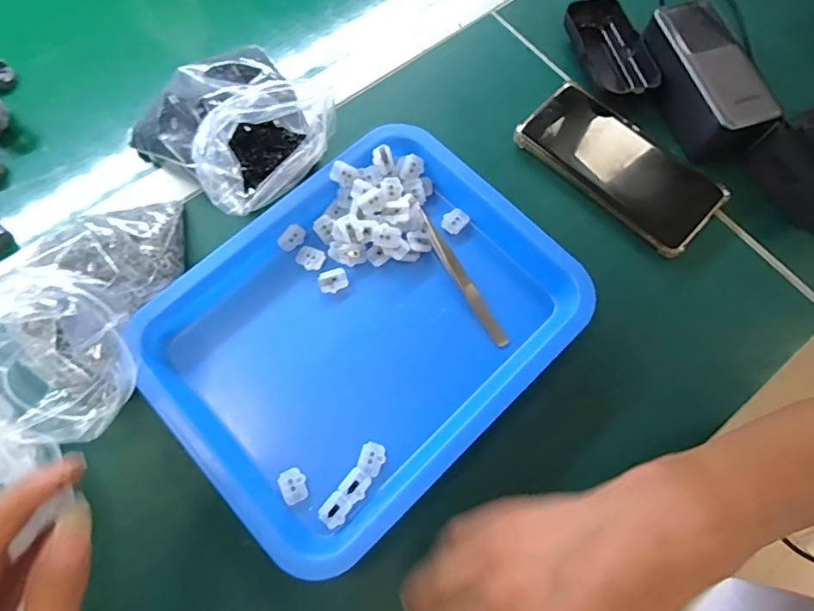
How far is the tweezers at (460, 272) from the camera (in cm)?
37.7
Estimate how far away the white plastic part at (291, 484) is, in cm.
33.5
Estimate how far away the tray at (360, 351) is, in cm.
36.5
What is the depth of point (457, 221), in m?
0.398
